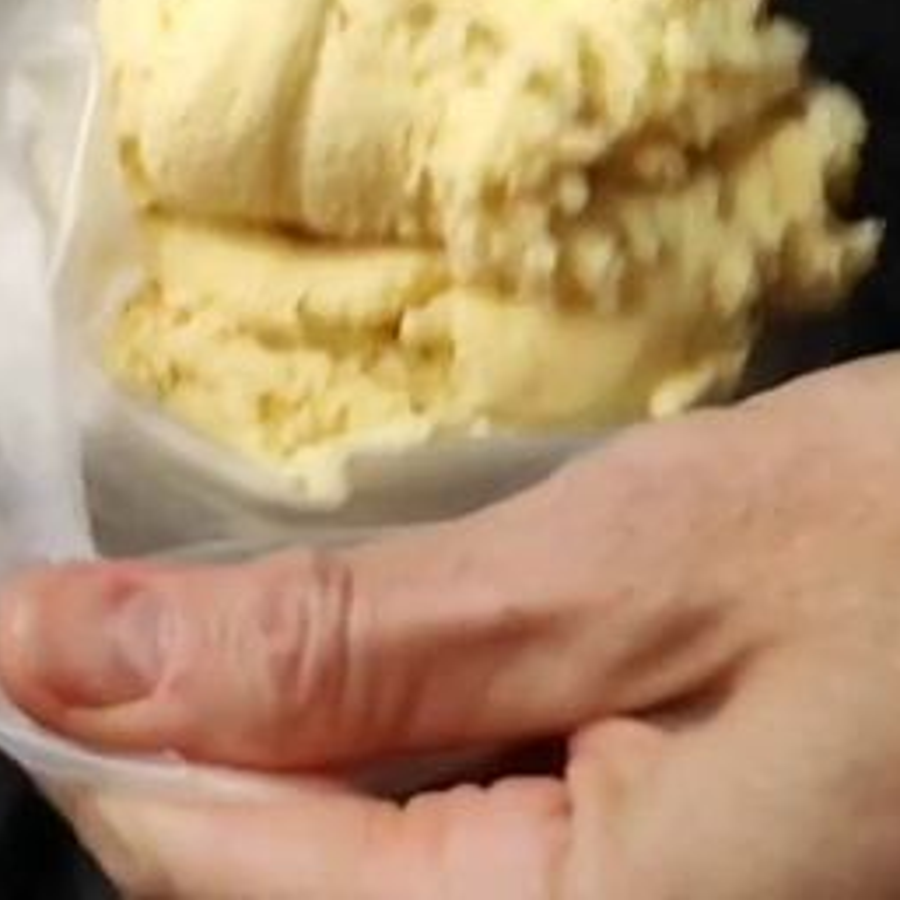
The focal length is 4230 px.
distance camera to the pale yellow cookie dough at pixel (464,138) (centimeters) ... 55.2
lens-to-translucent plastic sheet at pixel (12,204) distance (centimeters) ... 58.0
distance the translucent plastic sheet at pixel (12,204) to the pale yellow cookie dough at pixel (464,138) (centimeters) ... 6.6
